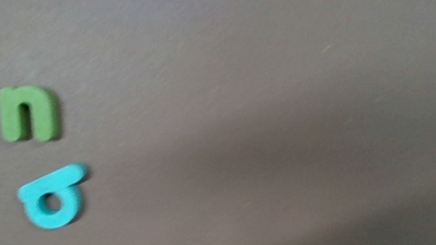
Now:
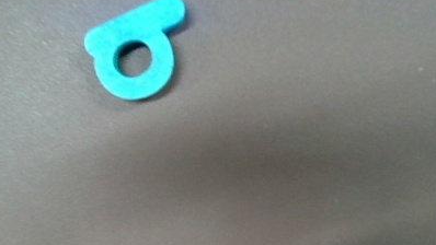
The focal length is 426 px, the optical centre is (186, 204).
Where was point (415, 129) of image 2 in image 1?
out of view
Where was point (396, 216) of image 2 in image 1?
out of view
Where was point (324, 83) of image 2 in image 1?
[183, 215]
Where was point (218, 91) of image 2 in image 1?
[111, 219]
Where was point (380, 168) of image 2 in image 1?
out of view
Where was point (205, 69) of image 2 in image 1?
[102, 205]
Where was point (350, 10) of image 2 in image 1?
[197, 167]
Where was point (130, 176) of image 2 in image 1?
out of view
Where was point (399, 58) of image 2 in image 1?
[234, 198]
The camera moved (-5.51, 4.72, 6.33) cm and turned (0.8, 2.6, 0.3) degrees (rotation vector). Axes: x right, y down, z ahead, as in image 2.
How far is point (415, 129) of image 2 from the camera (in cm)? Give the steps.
Match in image 1: out of view, so can't triangulate
Estimated depth ≈ 13.9 cm
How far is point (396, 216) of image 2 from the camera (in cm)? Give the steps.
Match in image 1: out of view, so can't triangulate
Estimated depth ≈ 14.5 cm
